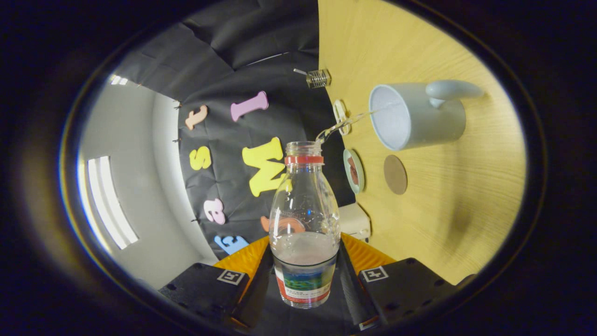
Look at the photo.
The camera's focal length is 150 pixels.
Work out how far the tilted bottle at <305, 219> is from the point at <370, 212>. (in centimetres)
About 62.2 cm apart.
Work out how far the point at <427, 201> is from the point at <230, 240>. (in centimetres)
About 131.1 cm apart.
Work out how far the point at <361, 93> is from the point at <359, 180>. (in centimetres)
About 36.6 cm apart.
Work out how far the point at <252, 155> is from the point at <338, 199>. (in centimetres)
About 59.4 cm apart.
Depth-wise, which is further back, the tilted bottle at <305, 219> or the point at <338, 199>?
The farther one is the point at <338, 199>.
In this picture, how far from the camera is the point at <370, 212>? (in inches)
Somewhere near 24.4 in.
